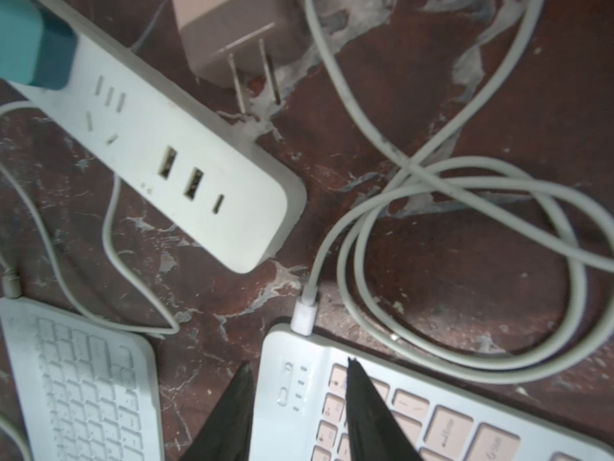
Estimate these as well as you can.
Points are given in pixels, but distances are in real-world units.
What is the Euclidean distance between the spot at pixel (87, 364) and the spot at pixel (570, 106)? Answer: 11.4 in
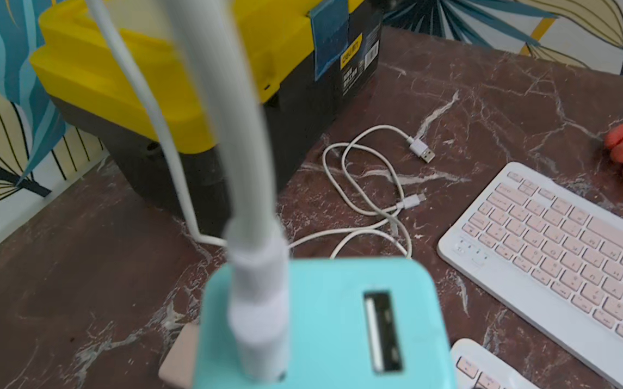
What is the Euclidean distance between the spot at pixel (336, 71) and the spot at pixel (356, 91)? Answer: 3.4 in
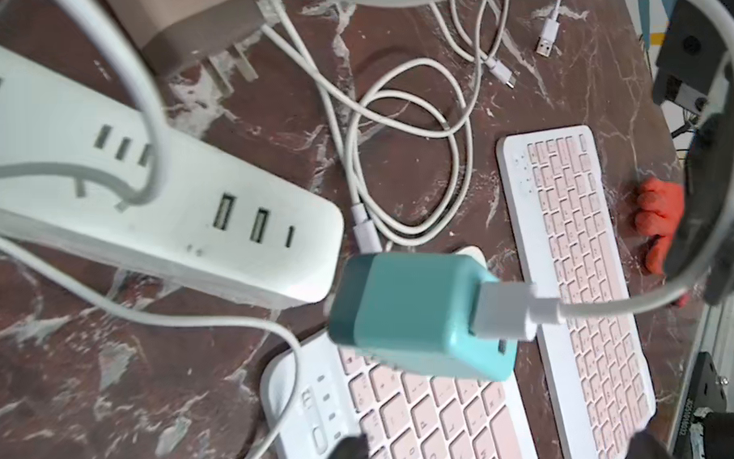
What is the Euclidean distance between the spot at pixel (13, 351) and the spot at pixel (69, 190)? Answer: 1.9 in
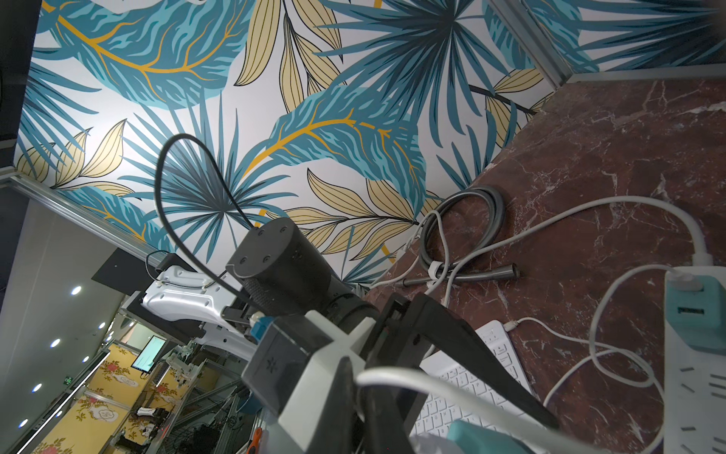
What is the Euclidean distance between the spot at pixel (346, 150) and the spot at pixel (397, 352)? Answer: 22.0 in
